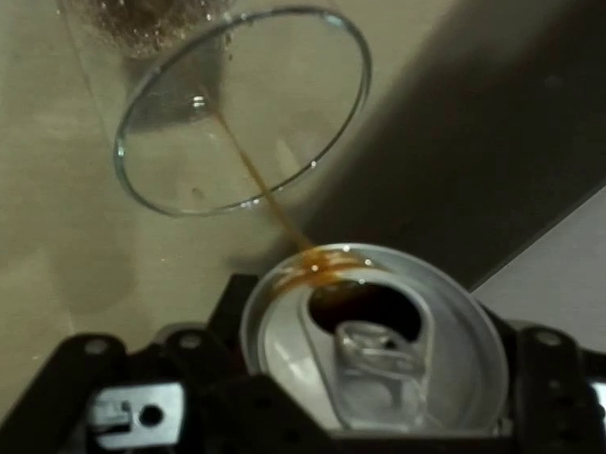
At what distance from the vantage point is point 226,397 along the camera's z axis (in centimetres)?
9.3

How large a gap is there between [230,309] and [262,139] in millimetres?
68

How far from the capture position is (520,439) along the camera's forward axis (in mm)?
90

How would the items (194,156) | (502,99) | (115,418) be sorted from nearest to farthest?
1. (115,418)
2. (194,156)
3. (502,99)

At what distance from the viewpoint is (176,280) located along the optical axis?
54.2 cm

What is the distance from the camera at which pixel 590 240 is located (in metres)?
0.554

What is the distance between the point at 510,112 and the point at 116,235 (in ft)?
1.211

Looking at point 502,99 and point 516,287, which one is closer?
point 502,99

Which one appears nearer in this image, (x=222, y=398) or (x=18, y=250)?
(x=222, y=398)

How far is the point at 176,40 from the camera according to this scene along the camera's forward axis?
127mm

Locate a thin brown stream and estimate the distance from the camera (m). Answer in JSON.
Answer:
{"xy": [251, 169], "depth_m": 0.189}

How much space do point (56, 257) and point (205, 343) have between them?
0.345 metres

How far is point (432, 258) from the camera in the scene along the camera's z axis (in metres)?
0.669

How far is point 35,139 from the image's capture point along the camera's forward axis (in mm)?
326

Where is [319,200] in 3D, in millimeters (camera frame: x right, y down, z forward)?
(13, -24, 542)

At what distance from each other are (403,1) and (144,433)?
0.339 m

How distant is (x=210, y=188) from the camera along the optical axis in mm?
183

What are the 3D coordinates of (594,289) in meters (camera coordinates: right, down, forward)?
(0.256, 0.056, 0.559)
